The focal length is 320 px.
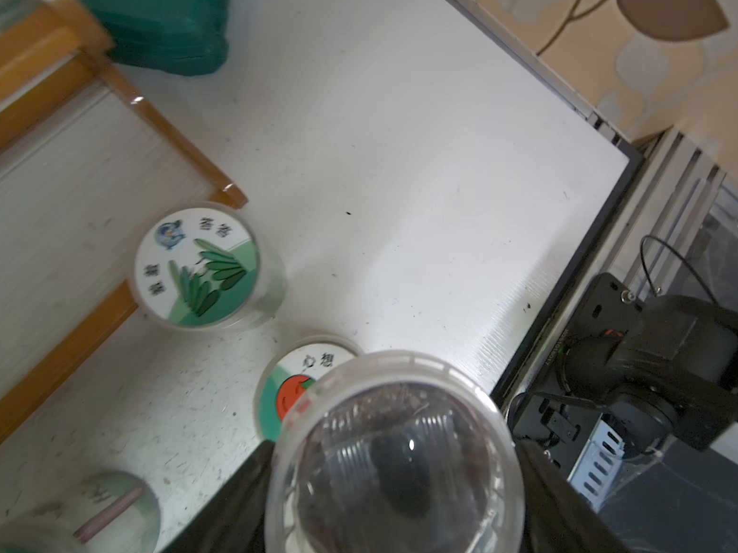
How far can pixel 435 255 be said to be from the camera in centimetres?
32.1

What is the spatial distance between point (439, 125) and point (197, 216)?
0.838 ft

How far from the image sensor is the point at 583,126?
0.36m

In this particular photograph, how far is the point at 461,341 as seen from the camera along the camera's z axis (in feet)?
1.01

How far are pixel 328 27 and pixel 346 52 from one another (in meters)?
0.03

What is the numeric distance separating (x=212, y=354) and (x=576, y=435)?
1.141ft

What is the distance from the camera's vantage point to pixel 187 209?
22.8cm

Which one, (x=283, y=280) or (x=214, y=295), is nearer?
(x=214, y=295)

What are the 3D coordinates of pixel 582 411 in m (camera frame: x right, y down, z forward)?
(0.210, 0.125, 0.293)

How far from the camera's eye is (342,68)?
1.140 ft

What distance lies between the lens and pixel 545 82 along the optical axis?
36.9 centimetres

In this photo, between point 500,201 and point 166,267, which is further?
point 500,201

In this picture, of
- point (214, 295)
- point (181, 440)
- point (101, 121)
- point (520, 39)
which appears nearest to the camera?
point (214, 295)

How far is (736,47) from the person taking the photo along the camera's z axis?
0.29 meters

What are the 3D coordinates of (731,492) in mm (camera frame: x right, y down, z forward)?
(380, 213, 295)

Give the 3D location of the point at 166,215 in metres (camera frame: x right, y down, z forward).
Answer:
(-0.134, -0.038, 0.228)

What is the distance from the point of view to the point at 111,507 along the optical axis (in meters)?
0.23

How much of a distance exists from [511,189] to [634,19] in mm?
226

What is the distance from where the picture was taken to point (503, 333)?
31.2 cm

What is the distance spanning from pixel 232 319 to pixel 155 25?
257 millimetres

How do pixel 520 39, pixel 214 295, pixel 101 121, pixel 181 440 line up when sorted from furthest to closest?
pixel 520 39 → pixel 101 121 → pixel 181 440 → pixel 214 295

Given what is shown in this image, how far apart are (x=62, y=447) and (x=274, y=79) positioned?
35.7cm

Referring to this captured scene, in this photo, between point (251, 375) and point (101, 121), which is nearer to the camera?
point (251, 375)
